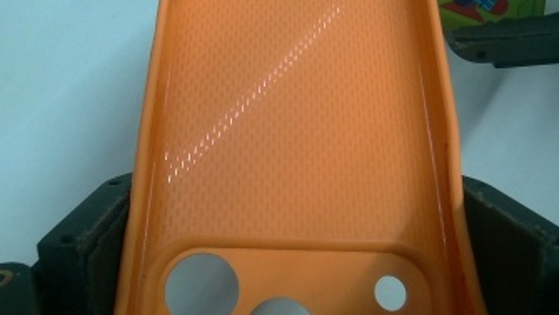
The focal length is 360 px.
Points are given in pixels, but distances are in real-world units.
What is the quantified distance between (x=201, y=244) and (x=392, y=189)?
4.7 cm

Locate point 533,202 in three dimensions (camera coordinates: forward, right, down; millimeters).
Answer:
(190, 129, 23)

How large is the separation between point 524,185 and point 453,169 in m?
0.140

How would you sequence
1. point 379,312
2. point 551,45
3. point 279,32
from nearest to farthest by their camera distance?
point 379,312
point 279,32
point 551,45

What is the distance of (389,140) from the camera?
3.68 inches

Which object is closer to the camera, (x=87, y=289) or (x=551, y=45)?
(x=87, y=289)

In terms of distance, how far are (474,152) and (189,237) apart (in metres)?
0.169

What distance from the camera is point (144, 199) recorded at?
7.8 centimetres

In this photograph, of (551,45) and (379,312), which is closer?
(379,312)

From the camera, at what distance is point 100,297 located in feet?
0.207

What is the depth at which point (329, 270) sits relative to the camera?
0.080 meters

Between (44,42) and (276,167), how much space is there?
0.166 m

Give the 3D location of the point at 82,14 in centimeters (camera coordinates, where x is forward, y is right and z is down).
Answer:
(19.2, -10.7, -7.8)

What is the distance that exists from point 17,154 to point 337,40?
6.04 inches

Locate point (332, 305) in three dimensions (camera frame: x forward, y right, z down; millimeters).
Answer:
(78, 11, 32)

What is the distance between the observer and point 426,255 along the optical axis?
0.081 metres

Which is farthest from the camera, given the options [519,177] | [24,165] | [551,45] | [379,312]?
[519,177]

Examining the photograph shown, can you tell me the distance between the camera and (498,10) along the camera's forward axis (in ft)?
0.711

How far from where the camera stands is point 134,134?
0.172 meters

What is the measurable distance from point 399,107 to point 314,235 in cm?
4.2

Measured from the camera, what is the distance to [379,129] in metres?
0.095

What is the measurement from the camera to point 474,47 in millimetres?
134

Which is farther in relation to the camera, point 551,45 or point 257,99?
point 551,45
